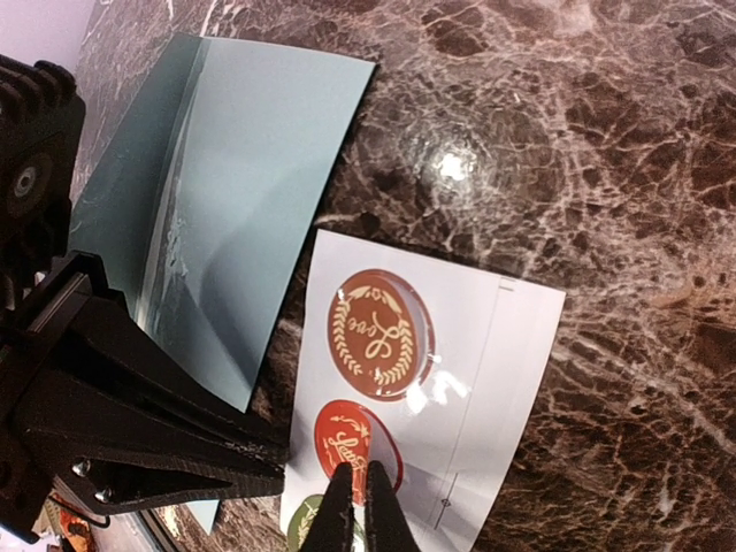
the spot at [467, 53] compared to the spot at [313, 355], nearer - The spot at [467, 53]
d(the spot at [365, 56], the spot at [373, 230]) - 4.8 centimeters
viewer distance to the spot at [464, 70] - 7.8 centimeters
measured distance the spot at [78, 481] to the spot at [313, 355] - 8.7 centimeters
